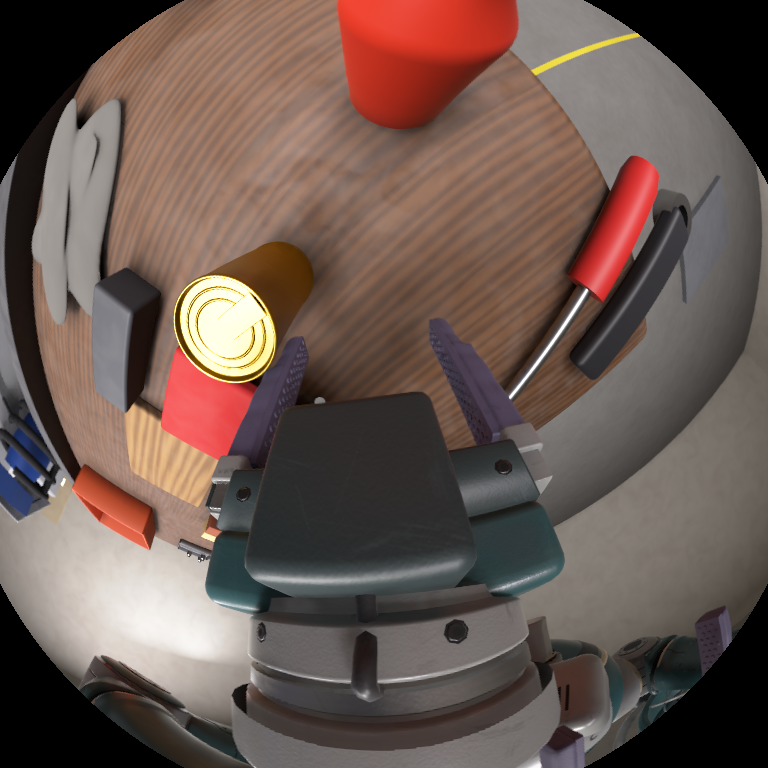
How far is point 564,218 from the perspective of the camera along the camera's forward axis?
16.0cm

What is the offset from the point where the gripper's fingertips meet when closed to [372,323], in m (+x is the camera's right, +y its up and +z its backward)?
(0.001, 0.023, -0.057)

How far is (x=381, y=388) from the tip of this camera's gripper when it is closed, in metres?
0.109

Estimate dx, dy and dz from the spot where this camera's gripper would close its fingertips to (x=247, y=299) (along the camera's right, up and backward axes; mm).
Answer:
(-51, 8, 63)

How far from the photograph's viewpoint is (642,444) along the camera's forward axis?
2480mm

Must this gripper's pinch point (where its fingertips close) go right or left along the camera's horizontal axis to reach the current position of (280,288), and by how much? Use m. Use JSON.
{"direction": "left", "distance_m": 0.044}

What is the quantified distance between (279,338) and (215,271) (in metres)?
0.048

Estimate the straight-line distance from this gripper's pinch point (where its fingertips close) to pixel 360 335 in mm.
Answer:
65

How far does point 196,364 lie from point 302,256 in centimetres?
10.9

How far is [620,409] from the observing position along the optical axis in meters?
1.803

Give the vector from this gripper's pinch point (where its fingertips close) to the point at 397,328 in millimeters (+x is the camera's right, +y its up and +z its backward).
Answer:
(23, 19, -61)

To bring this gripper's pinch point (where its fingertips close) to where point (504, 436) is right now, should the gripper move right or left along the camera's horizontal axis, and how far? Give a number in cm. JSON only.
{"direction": "right", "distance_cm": 5.0}

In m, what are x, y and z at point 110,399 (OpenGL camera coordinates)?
(-0.326, -0.019, -0.188)

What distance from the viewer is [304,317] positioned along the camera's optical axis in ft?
0.699

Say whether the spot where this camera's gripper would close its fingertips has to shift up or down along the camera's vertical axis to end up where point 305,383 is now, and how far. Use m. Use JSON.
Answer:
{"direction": "down", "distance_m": 0.029}

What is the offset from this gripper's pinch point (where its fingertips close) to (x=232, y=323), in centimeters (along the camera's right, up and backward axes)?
(-6.2, -0.1, 5.7)

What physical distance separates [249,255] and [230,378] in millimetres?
73

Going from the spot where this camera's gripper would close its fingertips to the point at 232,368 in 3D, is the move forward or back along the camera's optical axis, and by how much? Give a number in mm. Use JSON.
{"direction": "back", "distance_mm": 40}

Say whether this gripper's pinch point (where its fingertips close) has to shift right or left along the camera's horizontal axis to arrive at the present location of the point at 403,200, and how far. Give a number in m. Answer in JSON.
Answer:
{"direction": "right", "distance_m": 0.025}

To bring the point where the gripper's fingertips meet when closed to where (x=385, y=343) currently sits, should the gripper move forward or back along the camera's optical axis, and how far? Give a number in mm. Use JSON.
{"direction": "forward", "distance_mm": 70}
